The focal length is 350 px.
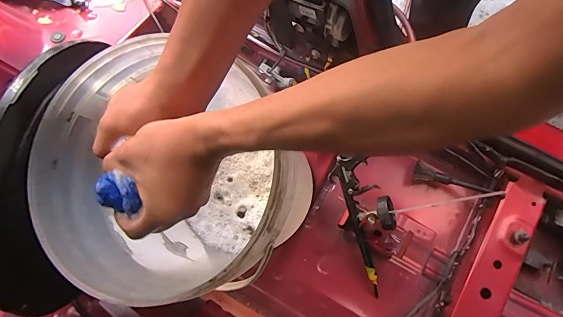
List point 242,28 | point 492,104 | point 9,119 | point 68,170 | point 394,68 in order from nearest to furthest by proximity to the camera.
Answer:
point 492,104
point 394,68
point 242,28
point 9,119
point 68,170

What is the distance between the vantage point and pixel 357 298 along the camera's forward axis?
67.5cm

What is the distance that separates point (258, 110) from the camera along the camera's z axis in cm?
28.0

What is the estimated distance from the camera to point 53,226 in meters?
0.414

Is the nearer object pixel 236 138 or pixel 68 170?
pixel 236 138

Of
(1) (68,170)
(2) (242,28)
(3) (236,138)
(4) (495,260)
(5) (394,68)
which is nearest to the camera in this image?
(5) (394,68)

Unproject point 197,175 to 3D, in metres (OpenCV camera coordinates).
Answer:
(-0.075, 0.015, 0.318)

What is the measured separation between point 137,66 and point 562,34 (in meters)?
0.443

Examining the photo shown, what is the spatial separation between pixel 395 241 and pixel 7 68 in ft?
2.419

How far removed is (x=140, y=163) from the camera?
303mm

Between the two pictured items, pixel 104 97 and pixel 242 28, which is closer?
pixel 242 28

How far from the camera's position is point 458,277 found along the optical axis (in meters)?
0.619

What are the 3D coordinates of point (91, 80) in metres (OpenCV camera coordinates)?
(-0.232, -0.096, 0.441)

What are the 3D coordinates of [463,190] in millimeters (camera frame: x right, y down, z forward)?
(379, 67, 707)

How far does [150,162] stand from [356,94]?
0.180 meters

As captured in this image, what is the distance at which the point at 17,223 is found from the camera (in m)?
0.423

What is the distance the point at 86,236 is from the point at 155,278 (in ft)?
0.335

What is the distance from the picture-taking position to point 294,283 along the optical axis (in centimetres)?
68.9

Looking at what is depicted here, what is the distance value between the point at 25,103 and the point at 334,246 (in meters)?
0.548

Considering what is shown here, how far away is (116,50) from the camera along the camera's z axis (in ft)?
1.385

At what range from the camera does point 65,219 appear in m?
0.433

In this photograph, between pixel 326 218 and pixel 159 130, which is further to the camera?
pixel 326 218

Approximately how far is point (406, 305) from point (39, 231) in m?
0.605
